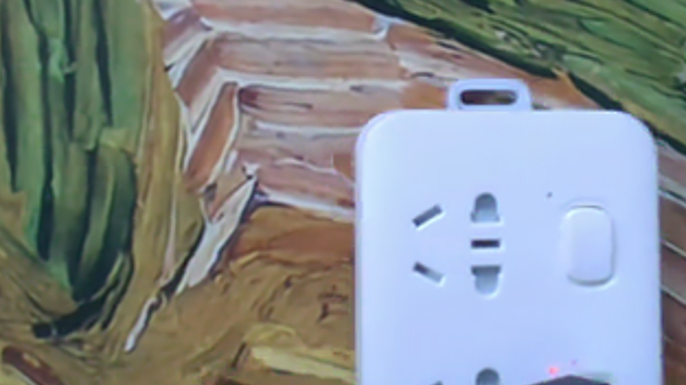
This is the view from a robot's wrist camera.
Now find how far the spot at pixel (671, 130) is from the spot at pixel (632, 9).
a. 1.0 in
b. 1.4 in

b

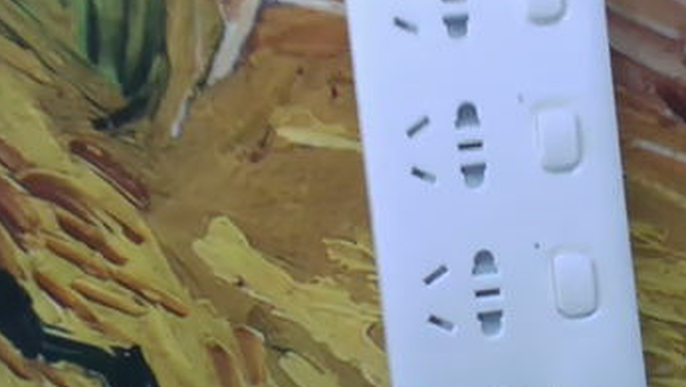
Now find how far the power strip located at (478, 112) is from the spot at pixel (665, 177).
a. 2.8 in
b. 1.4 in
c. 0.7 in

a

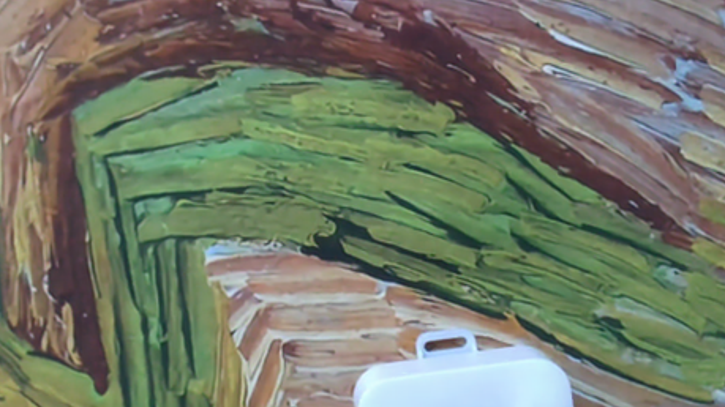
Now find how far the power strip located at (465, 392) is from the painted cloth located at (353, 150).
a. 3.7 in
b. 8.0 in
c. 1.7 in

a

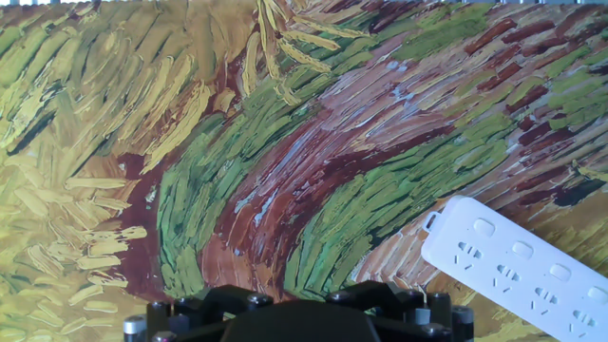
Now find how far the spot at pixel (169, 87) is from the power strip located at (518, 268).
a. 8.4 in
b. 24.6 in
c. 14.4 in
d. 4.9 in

c

